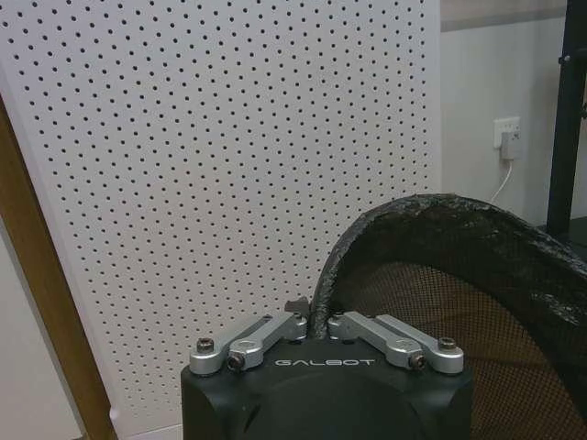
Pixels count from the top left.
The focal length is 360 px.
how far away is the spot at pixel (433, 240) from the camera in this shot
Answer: Roughly 0.268 m.
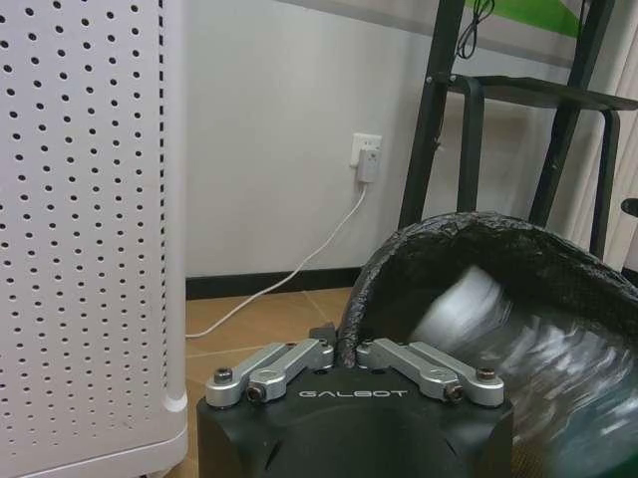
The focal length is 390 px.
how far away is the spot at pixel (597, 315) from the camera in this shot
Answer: Roughly 0.263 m.
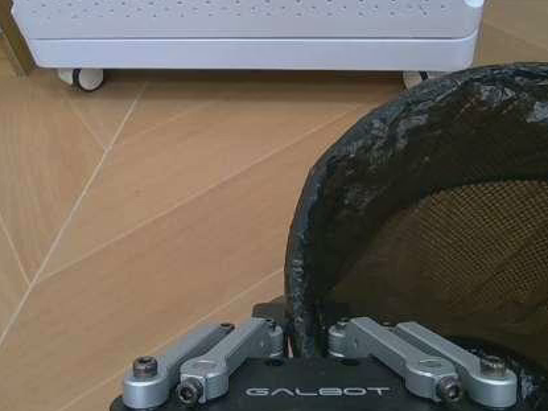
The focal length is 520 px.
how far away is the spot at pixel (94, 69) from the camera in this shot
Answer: Roughly 0.737 m.
